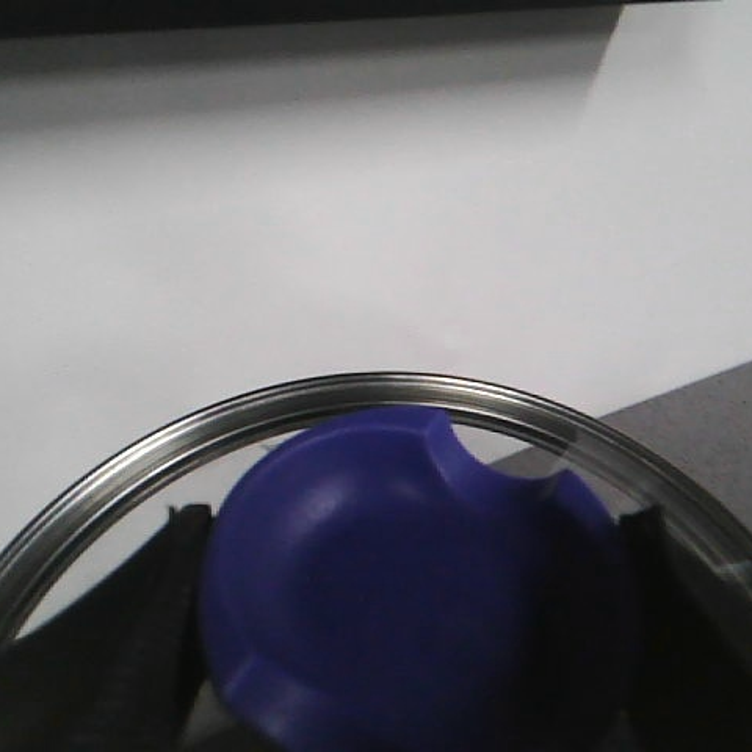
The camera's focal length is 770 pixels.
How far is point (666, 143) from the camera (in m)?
0.493
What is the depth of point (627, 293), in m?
0.536
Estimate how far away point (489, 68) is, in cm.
40.5
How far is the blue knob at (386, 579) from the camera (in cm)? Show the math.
Actual span ≈ 5.7 cm
Endpoints: (202, 579), (630, 579)
Span in the image = 630 − 202 = 428 px
Depth = focal length × actual span ÷ span in the image = 770 × 5.7 ÷ 428 = 10.3 cm
